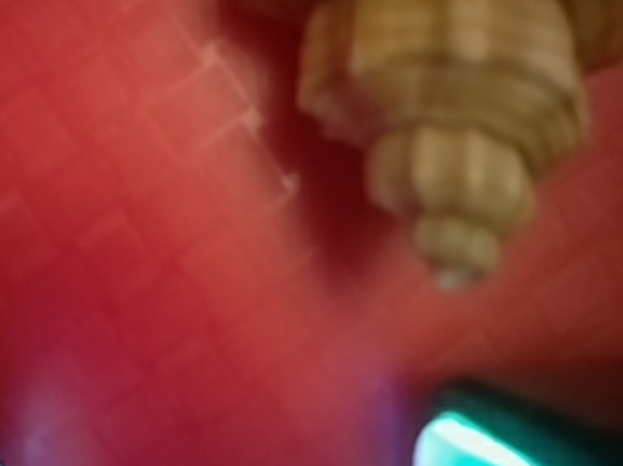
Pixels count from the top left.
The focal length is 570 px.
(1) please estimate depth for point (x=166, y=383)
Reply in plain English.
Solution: The distance from the camera to point (x=166, y=383) is 0.059 meters.
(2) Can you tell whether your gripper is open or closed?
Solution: No, I can't tell, because my gripper's fingers aren't clearly visible in this view.
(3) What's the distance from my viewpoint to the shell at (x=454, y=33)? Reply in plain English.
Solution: In camera coordinates, the shell at (x=454, y=33) has a depth of 0.038 meters.
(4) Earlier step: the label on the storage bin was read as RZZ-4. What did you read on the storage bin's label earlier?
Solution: The storage bin's label read RZZ-4.
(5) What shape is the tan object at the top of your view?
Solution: A tapering, stepped spiral
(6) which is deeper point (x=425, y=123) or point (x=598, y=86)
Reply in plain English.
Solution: Checking point (x=425, y=123) against point (x=598, y=86), the farther from the camera turns out to be point (x=598, y=86).
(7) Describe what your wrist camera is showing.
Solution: A blurry view shows a tan, ridged spiral shell over a red surface with a woven-looking pattern, with part of a dark object with a glowing blue-green area at the bottom right.
